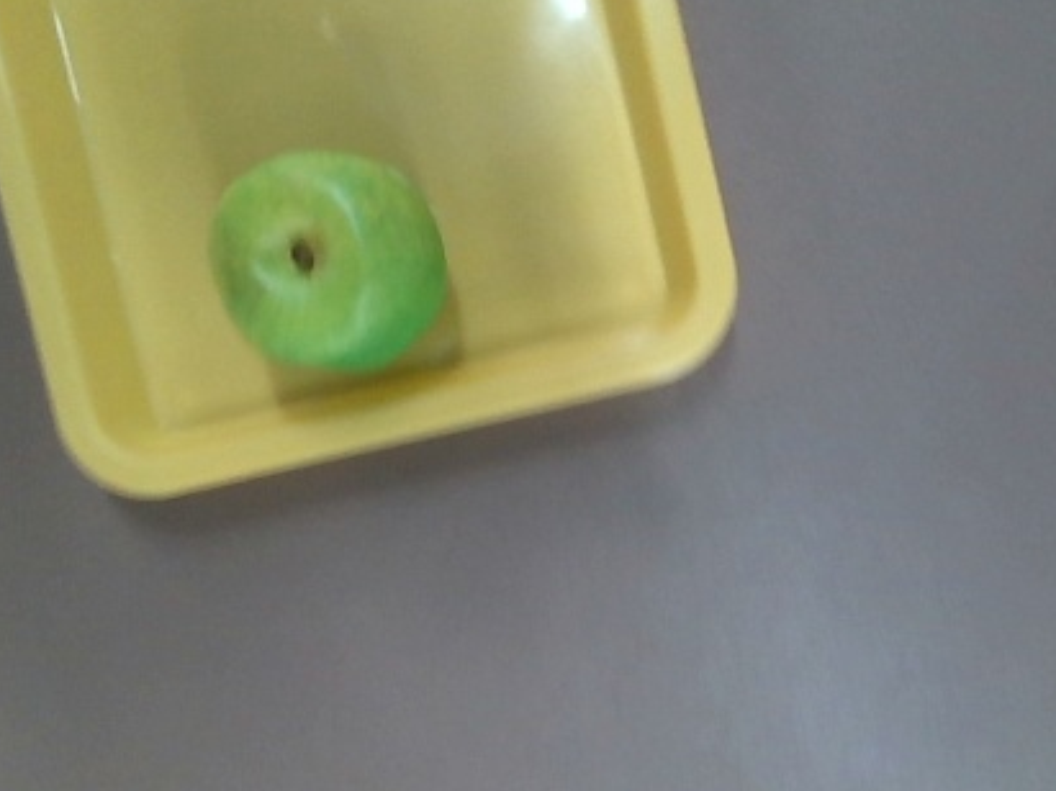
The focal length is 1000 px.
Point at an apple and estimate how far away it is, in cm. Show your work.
Location: (325, 247)
Edge pixels: (211, 261), (443, 261)
Apparent size = 443 - 211 = 232 px
Real size ≈ 7.6 cm
Depth = focal length × real size / apparent size = 1000 × 7.6 / 232 = 32.8 cm
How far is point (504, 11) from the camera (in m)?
0.385
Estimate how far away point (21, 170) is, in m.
0.374
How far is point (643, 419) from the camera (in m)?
0.394
